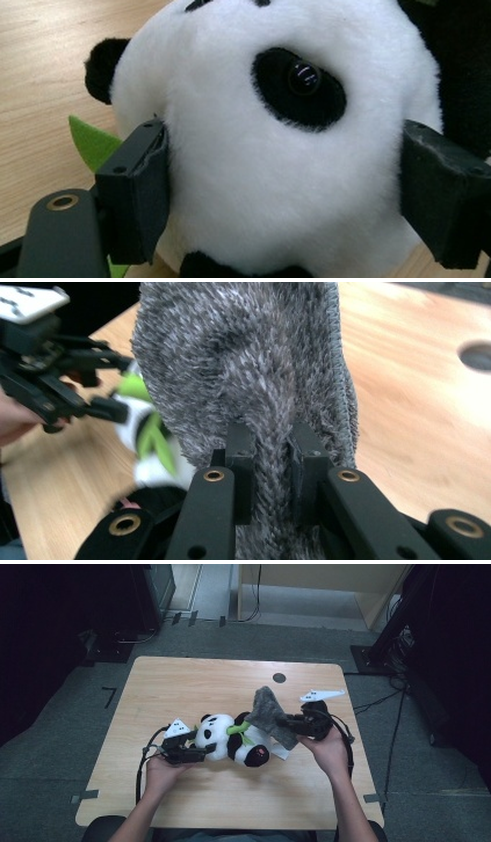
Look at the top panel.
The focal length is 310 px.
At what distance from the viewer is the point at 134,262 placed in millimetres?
73

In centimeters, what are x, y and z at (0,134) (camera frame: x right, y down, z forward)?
(-12.4, -0.2, 15.8)

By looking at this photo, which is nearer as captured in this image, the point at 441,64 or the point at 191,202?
the point at 191,202

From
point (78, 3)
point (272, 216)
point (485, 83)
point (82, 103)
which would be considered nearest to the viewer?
point (272, 216)

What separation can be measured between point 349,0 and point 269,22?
1.07 inches

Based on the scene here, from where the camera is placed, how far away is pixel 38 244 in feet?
0.18

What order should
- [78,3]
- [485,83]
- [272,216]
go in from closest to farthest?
[272,216] → [485,83] → [78,3]

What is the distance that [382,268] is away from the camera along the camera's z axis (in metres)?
0.09

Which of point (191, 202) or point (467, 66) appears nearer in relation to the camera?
point (191, 202)

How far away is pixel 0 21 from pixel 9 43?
0.99 inches

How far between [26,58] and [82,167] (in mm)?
91

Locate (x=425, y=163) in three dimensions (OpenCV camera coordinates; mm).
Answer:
(43, 6, 74)

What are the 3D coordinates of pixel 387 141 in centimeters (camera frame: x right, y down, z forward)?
(3.8, 0.1, 8.3)

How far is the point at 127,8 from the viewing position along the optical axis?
24.3 centimetres

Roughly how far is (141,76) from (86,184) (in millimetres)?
77

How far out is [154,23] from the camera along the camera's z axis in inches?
4.16

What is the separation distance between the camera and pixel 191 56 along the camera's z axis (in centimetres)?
8.9

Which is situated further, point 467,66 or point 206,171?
point 467,66

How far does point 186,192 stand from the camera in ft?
0.28

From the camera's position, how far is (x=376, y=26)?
0.294 ft

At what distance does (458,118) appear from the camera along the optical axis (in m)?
0.10

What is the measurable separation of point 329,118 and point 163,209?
0.166 ft
